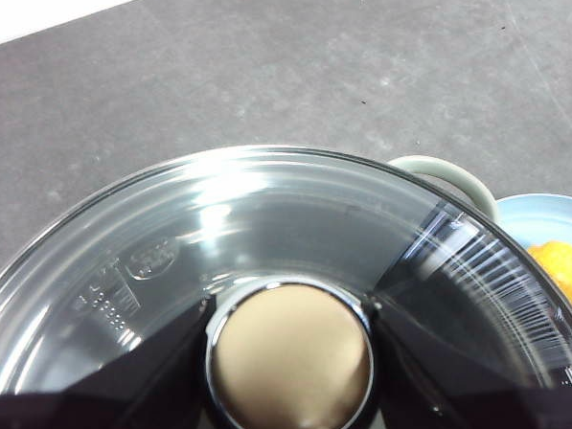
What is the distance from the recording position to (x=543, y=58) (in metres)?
0.476

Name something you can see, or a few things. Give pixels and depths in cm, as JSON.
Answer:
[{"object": "knob", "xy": [290, 364], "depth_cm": 9.5}]

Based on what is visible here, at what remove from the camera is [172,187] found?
7.84 inches

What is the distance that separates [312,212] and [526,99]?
1.141 feet

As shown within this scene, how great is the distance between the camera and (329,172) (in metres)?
0.206

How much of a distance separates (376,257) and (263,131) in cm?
23.3

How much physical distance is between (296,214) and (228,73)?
0.960 feet

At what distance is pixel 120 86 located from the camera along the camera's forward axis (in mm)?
436

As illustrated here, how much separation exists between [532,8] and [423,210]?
0.476m

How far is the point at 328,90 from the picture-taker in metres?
0.441

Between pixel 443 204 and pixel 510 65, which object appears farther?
pixel 510 65

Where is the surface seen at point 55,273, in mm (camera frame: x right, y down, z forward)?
(-95, 24, 180)

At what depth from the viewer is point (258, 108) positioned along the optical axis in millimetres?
424

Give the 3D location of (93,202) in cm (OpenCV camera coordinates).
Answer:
(-8.5, -0.5, 19.3)

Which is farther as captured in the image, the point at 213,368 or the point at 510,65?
the point at 510,65

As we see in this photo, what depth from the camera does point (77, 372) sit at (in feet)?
0.573

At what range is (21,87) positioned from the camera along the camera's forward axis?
17.04 inches

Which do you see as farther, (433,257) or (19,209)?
(19,209)
